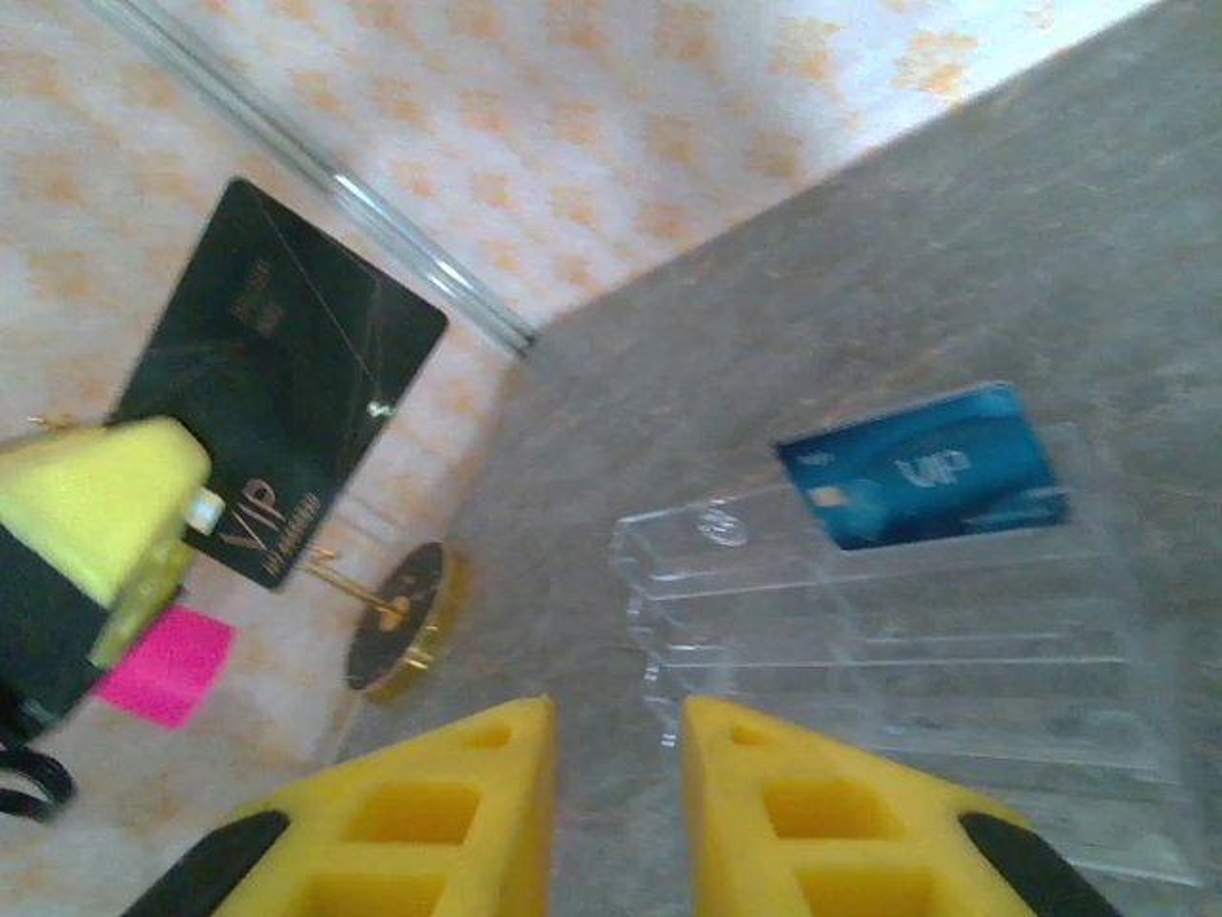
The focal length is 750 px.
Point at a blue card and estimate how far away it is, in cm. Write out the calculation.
Pixel: (917, 490)
Edges: (812, 513), (1043, 447)
Size in pixels = √((1043 − 812)² + (513 − 447)²) = 240 px
Real size ≈ 8.5 cm
Distance from the camera = focal length × real size ÷ size in pixels = 750 × 8.5 ÷ 240 = 26.6 cm
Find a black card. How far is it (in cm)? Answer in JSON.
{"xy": [277, 392], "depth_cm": 16.7}
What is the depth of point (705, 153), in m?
0.659
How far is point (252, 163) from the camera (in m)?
0.789
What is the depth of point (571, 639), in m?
0.506
